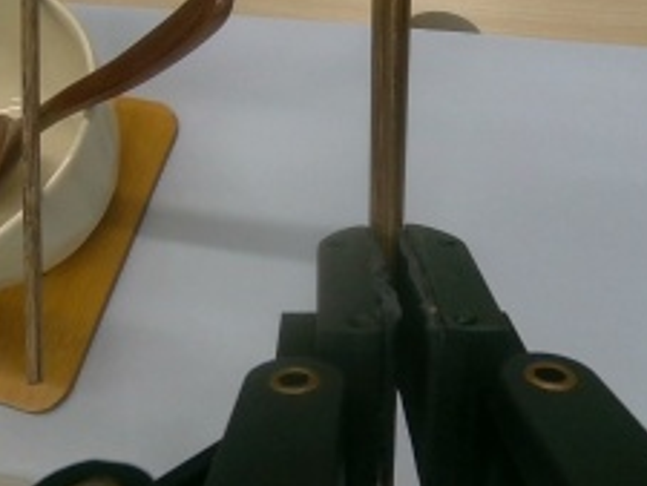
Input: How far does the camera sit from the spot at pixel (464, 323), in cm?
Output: Its depth is about 7.8cm.
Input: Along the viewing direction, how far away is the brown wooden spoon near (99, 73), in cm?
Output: I'd estimate 19.3cm.
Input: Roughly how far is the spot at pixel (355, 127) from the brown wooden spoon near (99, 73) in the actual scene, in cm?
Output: They're about 11.4cm apart.
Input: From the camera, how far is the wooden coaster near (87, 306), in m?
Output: About 0.250m.
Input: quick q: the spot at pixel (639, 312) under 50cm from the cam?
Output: yes
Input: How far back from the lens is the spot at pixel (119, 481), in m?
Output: 0.061m from the camera.
